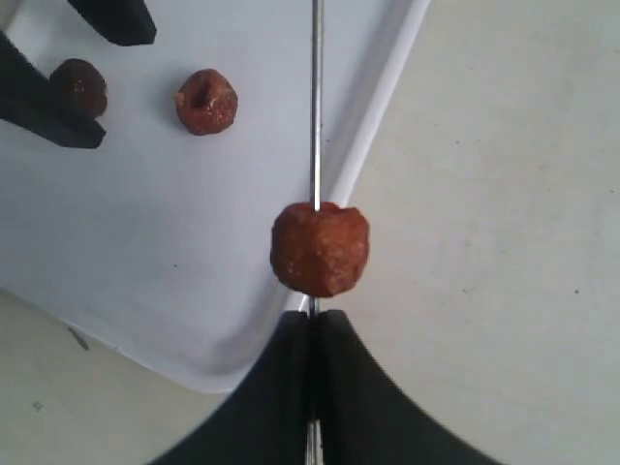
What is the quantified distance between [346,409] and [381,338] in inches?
4.09

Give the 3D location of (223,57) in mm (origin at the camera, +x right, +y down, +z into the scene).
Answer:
(-38, -71, 216)

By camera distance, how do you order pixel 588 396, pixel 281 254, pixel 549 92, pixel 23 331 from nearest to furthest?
pixel 281 254
pixel 588 396
pixel 549 92
pixel 23 331

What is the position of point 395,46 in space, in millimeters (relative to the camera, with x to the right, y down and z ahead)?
(35, -67, 192)

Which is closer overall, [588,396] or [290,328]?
[290,328]

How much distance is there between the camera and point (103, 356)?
200 mm

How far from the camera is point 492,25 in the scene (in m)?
0.191

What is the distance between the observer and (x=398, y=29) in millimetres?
195

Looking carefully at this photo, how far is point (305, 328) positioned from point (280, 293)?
81mm

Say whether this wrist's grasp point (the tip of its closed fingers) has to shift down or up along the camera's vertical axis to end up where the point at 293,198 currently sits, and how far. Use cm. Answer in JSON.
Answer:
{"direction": "up", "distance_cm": 4.0}

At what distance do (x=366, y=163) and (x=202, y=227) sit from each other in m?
0.073

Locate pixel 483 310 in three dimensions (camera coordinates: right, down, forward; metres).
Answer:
(0.062, 0.034, 0.170)

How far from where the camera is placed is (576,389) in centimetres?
15.8

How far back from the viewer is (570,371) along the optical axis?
160 mm

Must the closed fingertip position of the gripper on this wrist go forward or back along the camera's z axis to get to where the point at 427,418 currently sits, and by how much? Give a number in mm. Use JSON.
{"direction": "back", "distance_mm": 47}

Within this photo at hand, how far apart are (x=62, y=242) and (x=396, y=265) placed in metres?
0.147

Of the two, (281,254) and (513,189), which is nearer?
(281,254)

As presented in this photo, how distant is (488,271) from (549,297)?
0.069 feet

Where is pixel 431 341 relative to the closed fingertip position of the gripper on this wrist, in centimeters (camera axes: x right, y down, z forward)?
(4.2, 1.2, 5.2)

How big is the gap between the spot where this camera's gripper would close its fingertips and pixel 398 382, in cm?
6.5

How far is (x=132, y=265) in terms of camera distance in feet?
0.671

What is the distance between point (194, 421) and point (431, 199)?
0.411 ft

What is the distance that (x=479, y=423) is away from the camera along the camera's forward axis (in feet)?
0.534

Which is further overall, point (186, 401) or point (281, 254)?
point (186, 401)

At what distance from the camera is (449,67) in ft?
0.629

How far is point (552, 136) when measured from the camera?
0.177 metres

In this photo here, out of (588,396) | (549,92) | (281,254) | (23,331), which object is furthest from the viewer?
(23,331)
